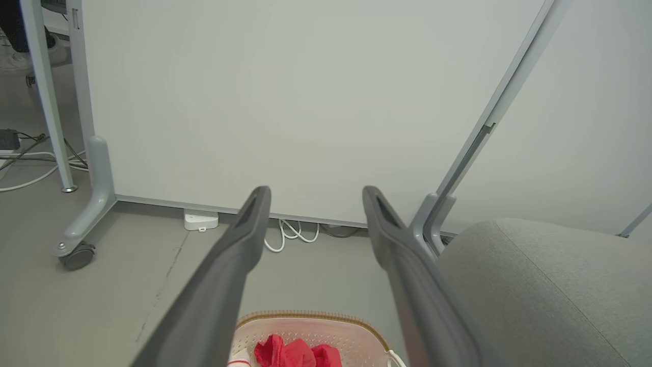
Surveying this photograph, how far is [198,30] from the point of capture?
490mm

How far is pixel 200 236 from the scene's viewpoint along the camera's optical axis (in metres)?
0.709

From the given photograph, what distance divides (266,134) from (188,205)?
1.035ft

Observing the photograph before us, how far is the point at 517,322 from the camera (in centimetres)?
42.3

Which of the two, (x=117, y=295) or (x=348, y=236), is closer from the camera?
(x=117, y=295)

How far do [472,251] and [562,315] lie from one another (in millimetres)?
193

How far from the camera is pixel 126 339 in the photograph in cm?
45.2

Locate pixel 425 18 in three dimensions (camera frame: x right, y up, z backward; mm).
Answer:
(221, 353, -542)

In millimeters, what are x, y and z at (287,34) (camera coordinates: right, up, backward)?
(-82, 302, -519)

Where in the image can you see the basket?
[310, 318]

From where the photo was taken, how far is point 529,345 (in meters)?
0.394

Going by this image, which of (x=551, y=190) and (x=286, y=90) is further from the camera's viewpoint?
(x=551, y=190)

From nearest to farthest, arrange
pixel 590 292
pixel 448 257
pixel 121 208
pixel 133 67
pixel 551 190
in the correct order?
pixel 590 292 → pixel 133 67 → pixel 448 257 → pixel 121 208 → pixel 551 190

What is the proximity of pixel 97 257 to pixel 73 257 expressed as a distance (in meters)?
0.059

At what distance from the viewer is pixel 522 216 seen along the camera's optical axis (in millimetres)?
959

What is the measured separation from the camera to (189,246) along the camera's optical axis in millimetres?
673

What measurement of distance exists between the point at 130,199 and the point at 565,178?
143.0 centimetres

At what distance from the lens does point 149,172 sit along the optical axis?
63.3 centimetres
